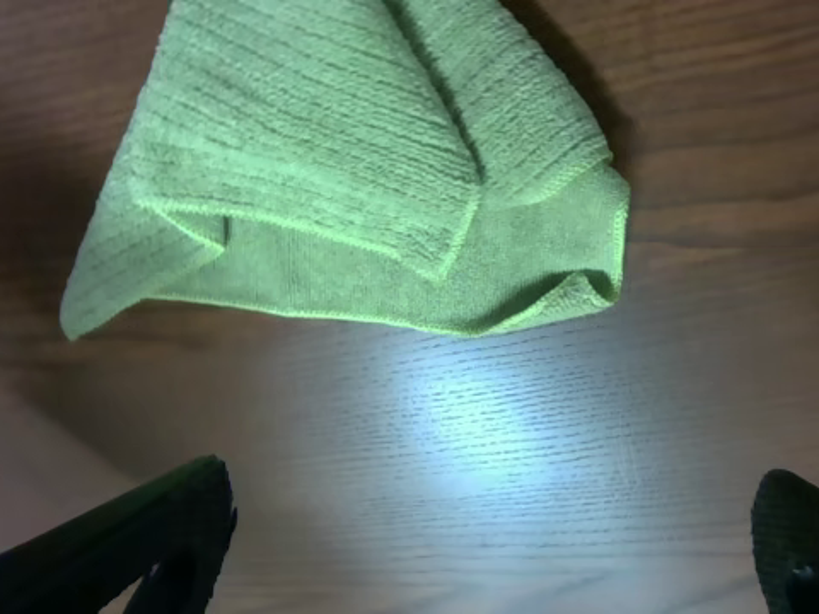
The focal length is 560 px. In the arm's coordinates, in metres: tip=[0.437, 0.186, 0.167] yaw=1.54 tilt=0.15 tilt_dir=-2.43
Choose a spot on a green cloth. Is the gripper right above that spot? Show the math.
Green cloth: at (364, 178)
Where the gripper would land: (529, 269)
Gap right in the picture ≈ -0.067 m
Gap up in the picture ≈ 0.041 m
Picture right, in the arm's axes = (cos(yaw), sin(yaw)) = (cos(1.54), sin(1.54)) = (0.031, 1.000)
Picture up, in the arm's axes = (-sin(yaw), cos(yaw)) = (-1.000, 0.031)
Move = gap right × picture right + gap up × picture up = -0.067 × (0.031, 1.000) + 0.041 × (-1.000, 0.031) = (-0.043, -0.066) m
New position = tip + move = (0.437, 0.186) + (-0.043, -0.066) = (0.394, 0.120) m
Length of the move = √((-0.043)² + (-0.066)²) = 0.079 m
Lined up (within 0.02 m)? 0.079 ≥ 0.02, so no
